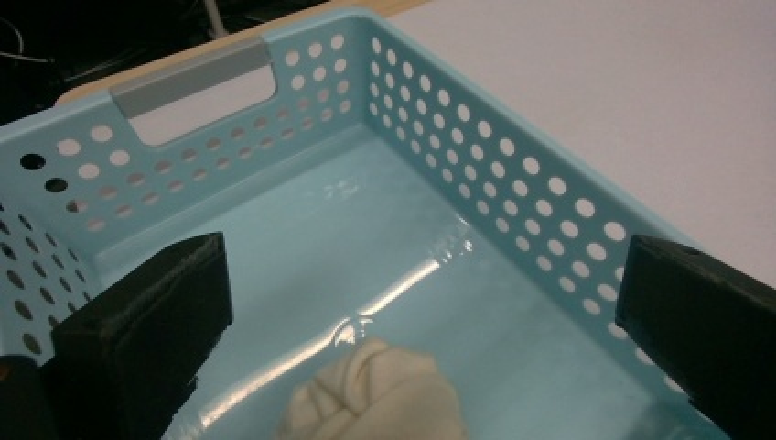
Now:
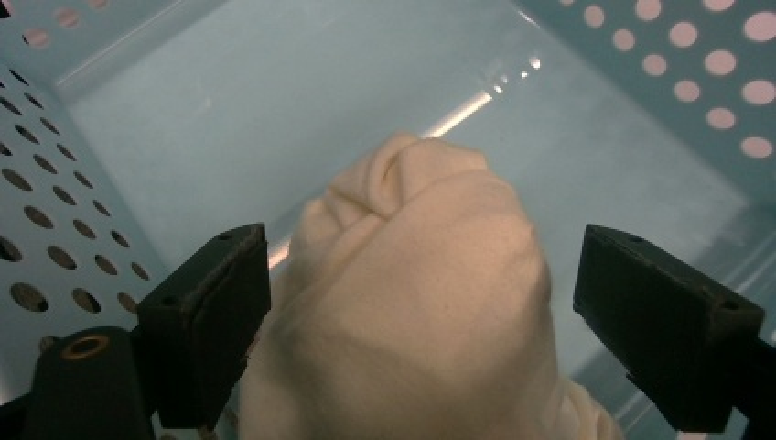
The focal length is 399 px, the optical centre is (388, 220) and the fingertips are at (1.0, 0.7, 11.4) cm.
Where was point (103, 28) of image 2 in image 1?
[148, 217]
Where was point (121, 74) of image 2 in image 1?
[152, 251]
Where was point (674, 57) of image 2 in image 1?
[554, 261]
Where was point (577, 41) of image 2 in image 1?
[494, 237]
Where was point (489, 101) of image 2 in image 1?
[438, 268]
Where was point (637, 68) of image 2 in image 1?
[535, 265]
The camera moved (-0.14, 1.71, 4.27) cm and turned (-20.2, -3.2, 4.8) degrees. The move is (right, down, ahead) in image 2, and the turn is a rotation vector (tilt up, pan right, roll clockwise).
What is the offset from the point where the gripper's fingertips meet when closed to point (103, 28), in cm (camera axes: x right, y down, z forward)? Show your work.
Same point in image 1: (148, 217)
Lens distortion: small
With the camera's turn undone = (148, 217) rotated by (20.2, 3.2, -4.8) degrees = (159, 93)
Parallax in y = 93 − 28 = 65 px
Pixels from centre = 93 − 220 = -127 px
Depth = (focal length × move down − pixels from centre × move ahead) ÷ parallax = (399 × 1.71 − (-127) × 4.27) ÷ 65 = (682.29 − (-542.29)) ÷ 65 = 1224.58 ÷ 65 = 18.8 cm
Right of the camera ≈ -13.6 cm
Down from the camera ≈ -9.1 cm
Offset = (right, down, depth) − fingertips = (-13.6, -9.1, 18.8) − (1.0, 0.7, 11.4) = (-14.6, -9.8, 7.4) cm
Between the fingers? no
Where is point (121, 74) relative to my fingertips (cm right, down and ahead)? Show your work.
Same point in image 1: (152, 251)
Lens distortion: small
With the camera's turn undone = (152, 251) rotated by (20.2, 3.2, -4.8) degrees = (173, 128)
Parallax in y = 128 − 74 = 54 px
Pixels from centre = 128 − 220 = -92 px
Depth = (focal length × move down − pixels from centre × move ahead) ÷ parallax = (399 × 1.71 − (-92) × 4.27) ÷ 54 = (682.29 − (-392.84)) ÷ 54 = 1075.13 ÷ 54 = 19.9 cm
Right of the camera = (x − centre x) × depth ÷ focal length = (121 − 388) × 19.9 ÷ 399 = -13.3 cm
Down from the camera = (y − centre y) × depth ÷ focal length = (74 − 220) × 19.9 ÷ 399 = -7.3 cm
Offset = (right, down, depth) − fingertips = (-13.3, -7.3, 19.9) − (1.0, 0.7, 11.4) = (-14.3, -8.0, 8.5) cm
Between the fingers? no
